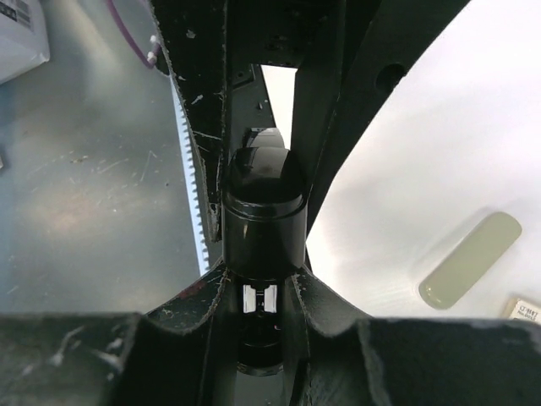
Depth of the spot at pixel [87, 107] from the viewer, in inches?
20.0 inches
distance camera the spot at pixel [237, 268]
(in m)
0.105 meters
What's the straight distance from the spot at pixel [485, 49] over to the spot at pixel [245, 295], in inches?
15.5 inches
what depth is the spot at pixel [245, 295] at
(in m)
0.109 meters
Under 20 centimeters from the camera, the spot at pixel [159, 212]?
no
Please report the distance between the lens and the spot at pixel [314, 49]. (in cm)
11.9 centimeters
